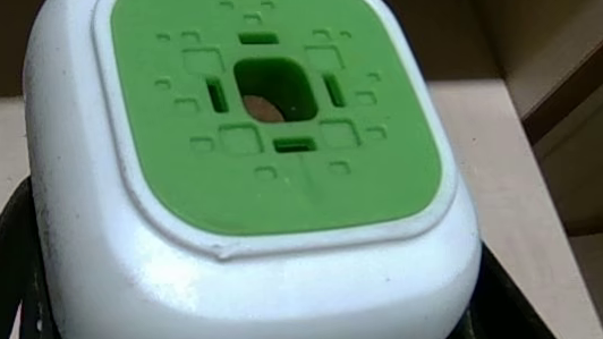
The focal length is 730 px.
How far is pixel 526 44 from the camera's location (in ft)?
0.963

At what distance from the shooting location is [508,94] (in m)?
0.302

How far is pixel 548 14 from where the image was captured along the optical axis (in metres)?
0.284

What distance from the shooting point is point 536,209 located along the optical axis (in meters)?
0.274

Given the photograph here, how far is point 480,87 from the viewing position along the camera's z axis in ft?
0.986

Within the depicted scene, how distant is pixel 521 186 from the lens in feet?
0.914

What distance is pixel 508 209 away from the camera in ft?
0.890
